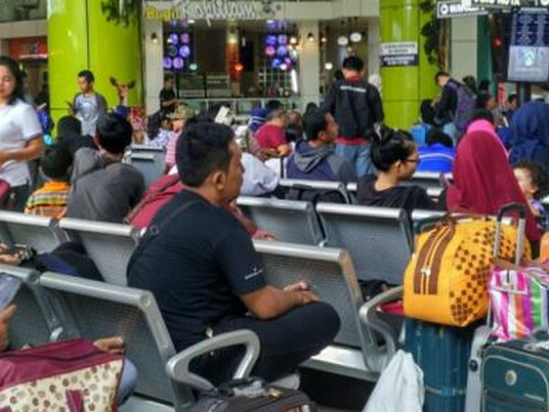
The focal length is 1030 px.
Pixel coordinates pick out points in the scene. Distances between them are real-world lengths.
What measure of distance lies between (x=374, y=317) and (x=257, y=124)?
32.4 ft

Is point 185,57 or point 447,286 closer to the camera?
point 447,286

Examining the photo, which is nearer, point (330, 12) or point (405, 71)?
point (405, 71)

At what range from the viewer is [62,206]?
6.25 metres

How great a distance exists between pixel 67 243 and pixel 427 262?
2050 millimetres

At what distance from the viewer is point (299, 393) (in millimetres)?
3282

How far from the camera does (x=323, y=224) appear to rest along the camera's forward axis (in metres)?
5.10

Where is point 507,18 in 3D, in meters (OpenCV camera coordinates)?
(3.03, -2.44, 13.41)

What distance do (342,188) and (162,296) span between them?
105 inches

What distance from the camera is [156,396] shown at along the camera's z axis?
3.82 metres

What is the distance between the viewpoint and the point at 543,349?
3.29 metres

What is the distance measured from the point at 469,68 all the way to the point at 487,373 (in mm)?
20690

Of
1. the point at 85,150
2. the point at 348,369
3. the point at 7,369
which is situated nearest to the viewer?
the point at 7,369

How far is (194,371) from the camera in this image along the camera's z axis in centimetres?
365

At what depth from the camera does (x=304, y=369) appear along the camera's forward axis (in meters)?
5.15

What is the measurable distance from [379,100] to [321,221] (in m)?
5.19

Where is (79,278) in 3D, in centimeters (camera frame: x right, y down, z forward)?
(-69, 26, 364)

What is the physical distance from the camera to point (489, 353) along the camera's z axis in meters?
3.37

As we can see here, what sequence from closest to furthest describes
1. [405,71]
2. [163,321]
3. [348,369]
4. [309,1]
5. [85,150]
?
[163,321], [348,369], [85,150], [405,71], [309,1]

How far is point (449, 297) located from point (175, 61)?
3099 cm

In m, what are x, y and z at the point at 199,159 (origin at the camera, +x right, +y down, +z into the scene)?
(-0.28, -0.18, 3.88)

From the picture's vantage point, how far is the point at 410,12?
63.9 ft

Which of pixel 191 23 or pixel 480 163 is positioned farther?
pixel 191 23
